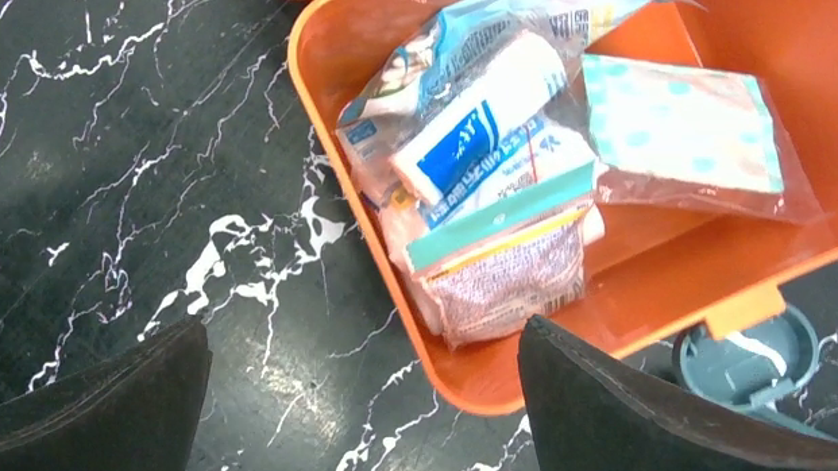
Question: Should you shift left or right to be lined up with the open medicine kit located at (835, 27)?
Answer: Easy: right.

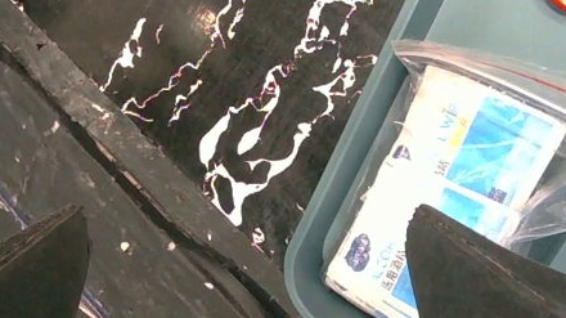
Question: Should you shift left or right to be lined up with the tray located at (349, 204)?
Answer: Easy: right.

